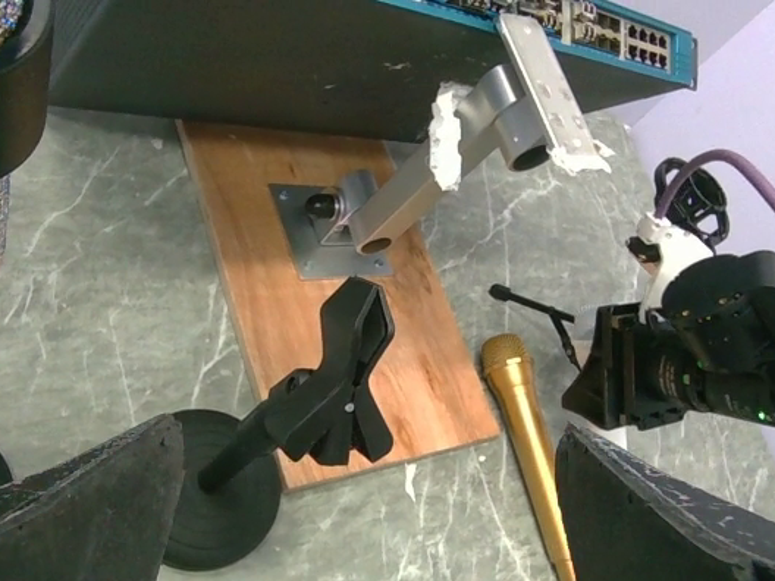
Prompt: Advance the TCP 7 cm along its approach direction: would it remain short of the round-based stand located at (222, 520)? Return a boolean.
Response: True

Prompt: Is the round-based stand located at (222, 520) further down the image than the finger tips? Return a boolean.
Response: True.

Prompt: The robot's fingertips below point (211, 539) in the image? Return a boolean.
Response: False.

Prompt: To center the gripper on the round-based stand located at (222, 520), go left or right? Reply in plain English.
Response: Horizontally, the round-based stand located at (222, 520) is offset from the gripper to the left.

